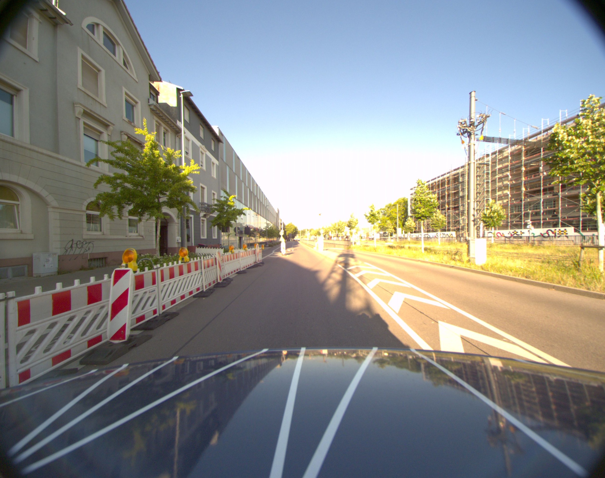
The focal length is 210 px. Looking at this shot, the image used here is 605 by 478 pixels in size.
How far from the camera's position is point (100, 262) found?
1150 centimetres

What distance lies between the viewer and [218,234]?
92.9ft

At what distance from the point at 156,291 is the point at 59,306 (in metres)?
1.73

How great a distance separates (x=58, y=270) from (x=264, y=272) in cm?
880

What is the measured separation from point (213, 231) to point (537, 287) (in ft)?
89.9

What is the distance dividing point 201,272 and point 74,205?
904 cm

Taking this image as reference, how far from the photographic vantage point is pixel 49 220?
29.4ft

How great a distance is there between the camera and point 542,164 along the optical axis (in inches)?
315

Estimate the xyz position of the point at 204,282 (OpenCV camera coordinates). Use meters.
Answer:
(-2.95, 1.20, 6.30)

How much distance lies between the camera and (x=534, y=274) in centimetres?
747

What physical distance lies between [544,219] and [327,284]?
5366 centimetres

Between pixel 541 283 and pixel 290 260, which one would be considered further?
pixel 290 260

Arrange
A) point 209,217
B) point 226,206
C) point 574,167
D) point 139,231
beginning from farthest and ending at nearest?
point 209,217, point 226,206, point 139,231, point 574,167

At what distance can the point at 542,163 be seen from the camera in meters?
8.02

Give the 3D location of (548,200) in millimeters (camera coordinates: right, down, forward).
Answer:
(44116, -7341, 38331)

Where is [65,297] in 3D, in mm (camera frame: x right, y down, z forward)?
(-2951, 700, 2638)

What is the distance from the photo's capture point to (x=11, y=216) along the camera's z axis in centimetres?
830

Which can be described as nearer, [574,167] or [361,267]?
[574,167]

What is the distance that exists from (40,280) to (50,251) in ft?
4.29

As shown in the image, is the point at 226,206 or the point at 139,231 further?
the point at 226,206

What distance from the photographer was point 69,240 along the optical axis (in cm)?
973

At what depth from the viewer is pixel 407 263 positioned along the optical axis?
1281cm

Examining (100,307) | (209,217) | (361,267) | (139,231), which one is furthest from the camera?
(209,217)
